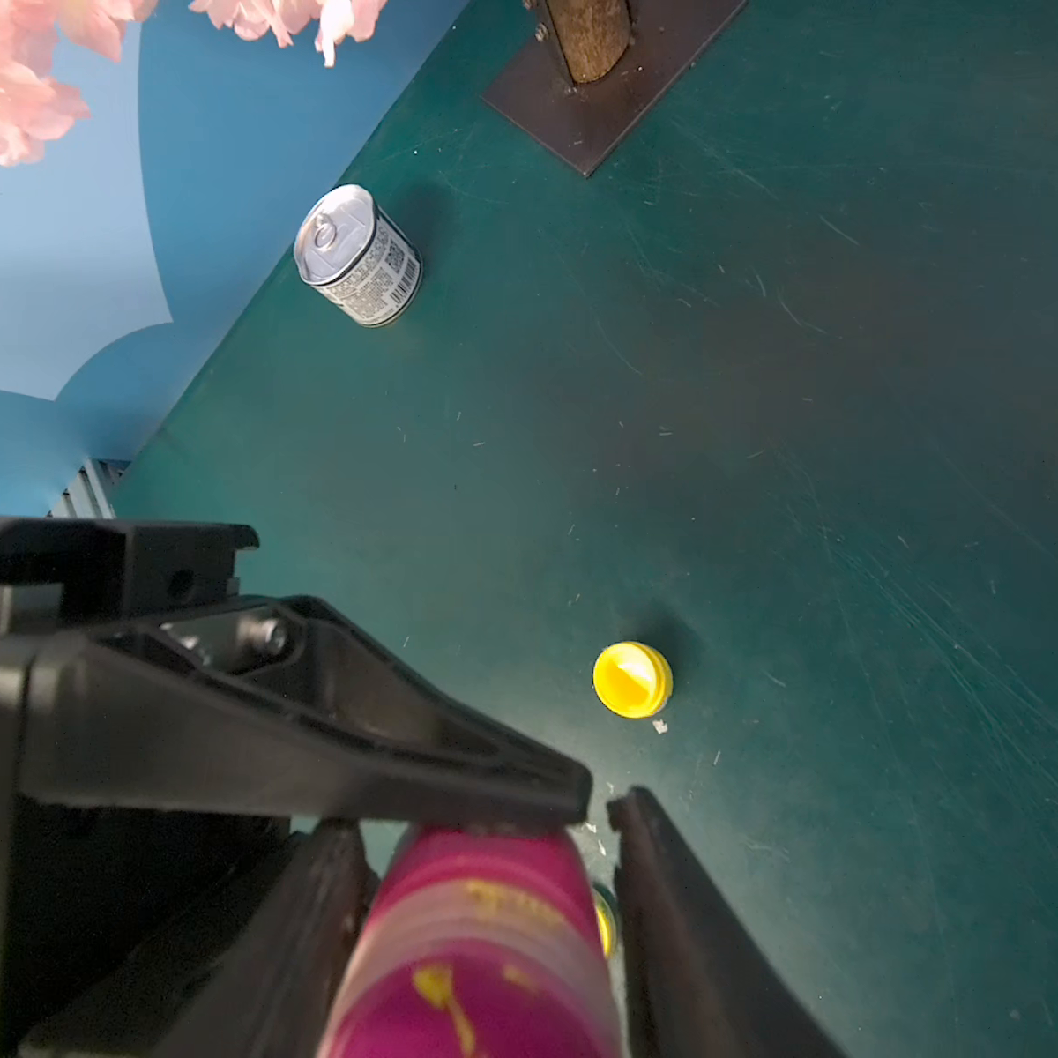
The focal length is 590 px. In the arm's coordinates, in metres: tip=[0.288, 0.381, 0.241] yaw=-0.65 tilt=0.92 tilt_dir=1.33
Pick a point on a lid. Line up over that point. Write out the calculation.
Lid: at (473, 999)
Going straight down, the gripper lands at: (700, 772)
Gap right in the image ≈ 0.009 m, after correcting for the viewing angle (in raw pixels, the point is left of the landing spot)
Gap up in the image ≈ -0.013 m
Image right, in the arm's axes = (cos(yaw), sin(yaw)) = (cos(-0.65), sin(-0.65)) = (0.796, -0.605)
Image up, in the arm's axes = (-sin(yaw), cos(yaw)) = (0.605, 0.796)
Move = gap right * image right + gap up * image up = 0.009 * (0.796, -0.605) + (-0.013) * (0.605, 0.796) = (-0.001, -0.016) m
New position = tip + move = (0.288, 0.381) + (-0.001, -0.016) = (0.287, 0.365) m
Length of the move = sqrt((-0.001)^2 + (-0.016)^2) = 0.016 m
Lined up to begin with (within 0.02 m)? 0.016 < 0.02, so yes
